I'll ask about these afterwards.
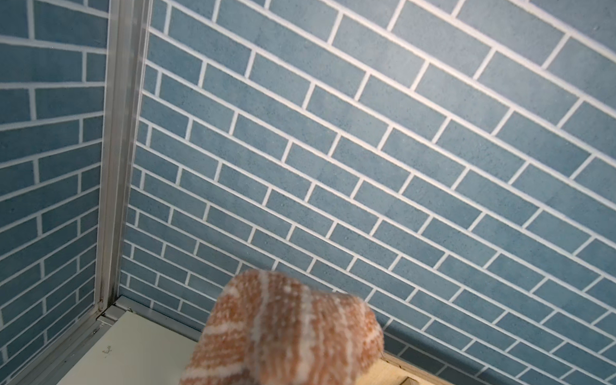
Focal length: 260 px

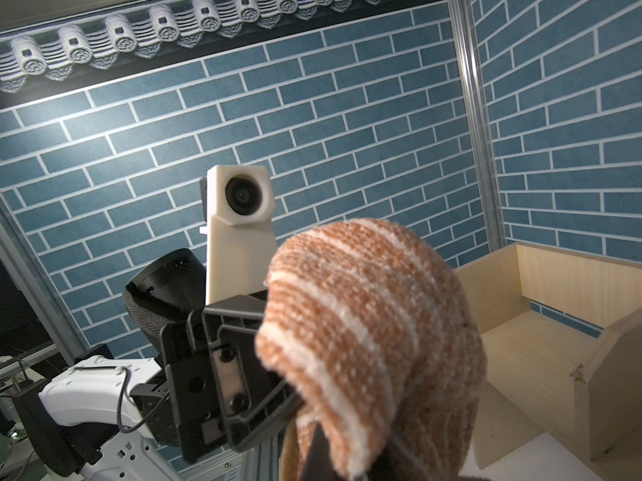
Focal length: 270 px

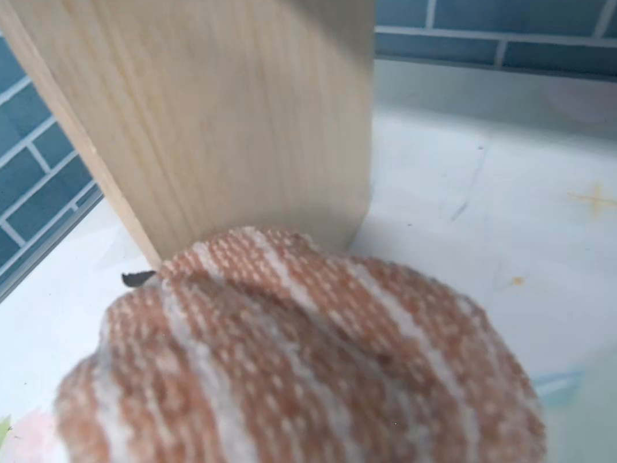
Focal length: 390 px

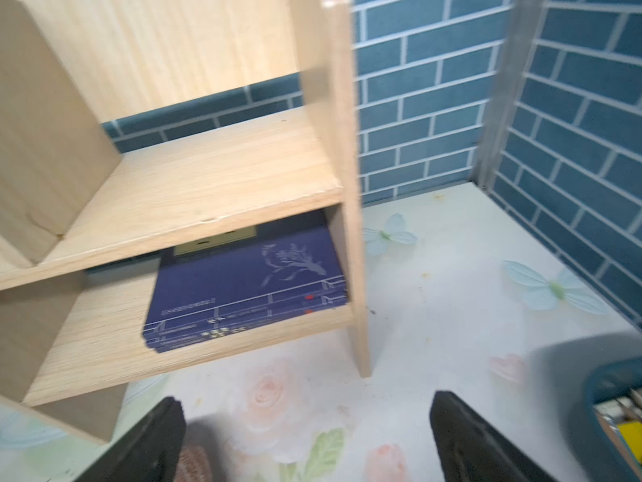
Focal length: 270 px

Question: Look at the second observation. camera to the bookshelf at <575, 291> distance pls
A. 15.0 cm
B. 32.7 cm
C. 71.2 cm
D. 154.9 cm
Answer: B

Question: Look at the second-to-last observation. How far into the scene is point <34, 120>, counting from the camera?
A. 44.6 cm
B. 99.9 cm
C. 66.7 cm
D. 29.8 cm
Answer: D

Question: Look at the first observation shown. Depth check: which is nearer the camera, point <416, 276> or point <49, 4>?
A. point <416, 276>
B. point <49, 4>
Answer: B

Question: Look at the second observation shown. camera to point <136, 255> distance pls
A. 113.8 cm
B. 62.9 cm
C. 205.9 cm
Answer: B

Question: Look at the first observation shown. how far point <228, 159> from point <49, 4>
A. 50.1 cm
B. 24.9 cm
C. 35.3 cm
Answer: B

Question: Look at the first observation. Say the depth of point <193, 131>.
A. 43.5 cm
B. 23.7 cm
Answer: A

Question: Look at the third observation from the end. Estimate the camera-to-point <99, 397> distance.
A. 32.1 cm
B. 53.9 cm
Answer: A

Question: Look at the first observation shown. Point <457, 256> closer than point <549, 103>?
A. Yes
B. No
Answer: B

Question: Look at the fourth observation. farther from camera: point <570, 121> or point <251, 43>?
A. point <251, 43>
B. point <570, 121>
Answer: B

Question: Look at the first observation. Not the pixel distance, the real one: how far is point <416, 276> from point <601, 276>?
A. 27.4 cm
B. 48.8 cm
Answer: A

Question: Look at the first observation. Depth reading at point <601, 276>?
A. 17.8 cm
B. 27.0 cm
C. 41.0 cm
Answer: C

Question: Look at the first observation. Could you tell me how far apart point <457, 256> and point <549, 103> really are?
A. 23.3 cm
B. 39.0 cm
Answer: A

